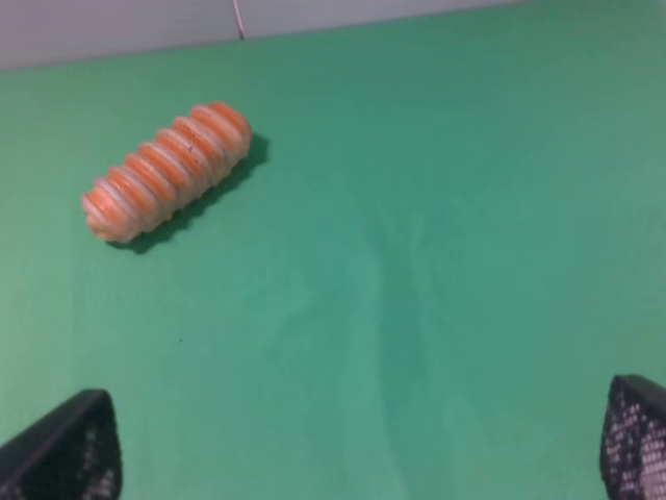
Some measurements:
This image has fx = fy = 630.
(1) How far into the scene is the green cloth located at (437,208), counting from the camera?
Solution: approx. 485 mm
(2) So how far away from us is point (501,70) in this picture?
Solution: approx. 593 mm
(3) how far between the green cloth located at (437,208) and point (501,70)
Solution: approx. 189 mm
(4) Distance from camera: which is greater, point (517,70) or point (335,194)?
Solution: point (517,70)
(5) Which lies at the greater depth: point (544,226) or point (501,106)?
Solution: point (501,106)
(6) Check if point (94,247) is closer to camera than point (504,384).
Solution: nope
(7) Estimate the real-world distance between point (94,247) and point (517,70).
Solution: approx. 403 mm
